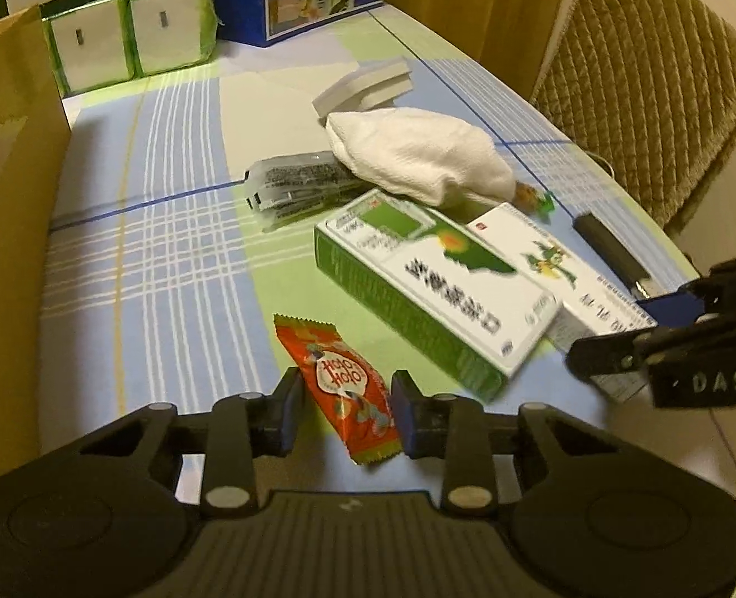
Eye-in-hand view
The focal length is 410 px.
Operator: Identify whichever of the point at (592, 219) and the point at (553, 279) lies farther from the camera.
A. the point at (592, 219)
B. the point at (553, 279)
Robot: A
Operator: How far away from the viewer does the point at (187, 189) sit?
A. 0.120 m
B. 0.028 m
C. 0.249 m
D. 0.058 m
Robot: C
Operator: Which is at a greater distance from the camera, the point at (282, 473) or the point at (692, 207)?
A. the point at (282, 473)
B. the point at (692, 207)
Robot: B
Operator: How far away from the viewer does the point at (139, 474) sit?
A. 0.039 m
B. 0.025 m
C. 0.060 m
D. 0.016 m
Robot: C
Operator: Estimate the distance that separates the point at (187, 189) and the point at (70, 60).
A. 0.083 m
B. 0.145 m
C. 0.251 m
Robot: C
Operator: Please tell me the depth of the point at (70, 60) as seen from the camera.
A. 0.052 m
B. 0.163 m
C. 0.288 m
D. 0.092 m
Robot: C
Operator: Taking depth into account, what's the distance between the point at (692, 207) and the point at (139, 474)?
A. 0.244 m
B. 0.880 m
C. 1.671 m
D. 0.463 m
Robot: B
